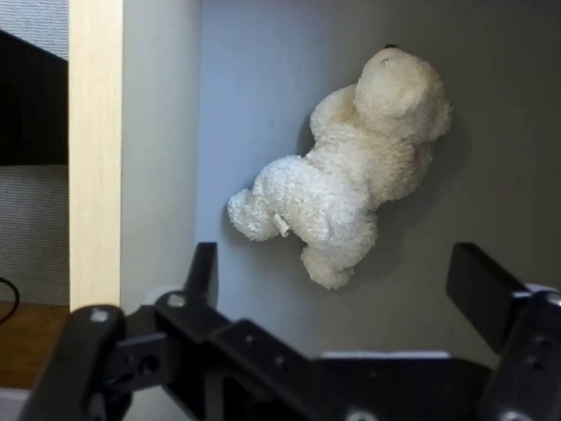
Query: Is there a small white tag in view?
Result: yes
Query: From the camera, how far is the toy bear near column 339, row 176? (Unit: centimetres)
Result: 31.5 cm
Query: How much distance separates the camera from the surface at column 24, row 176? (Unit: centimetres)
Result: 96.3 cm
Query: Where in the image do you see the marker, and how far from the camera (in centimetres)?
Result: I can't see the marker here.
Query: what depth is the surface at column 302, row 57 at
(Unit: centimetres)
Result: 37.2 cm
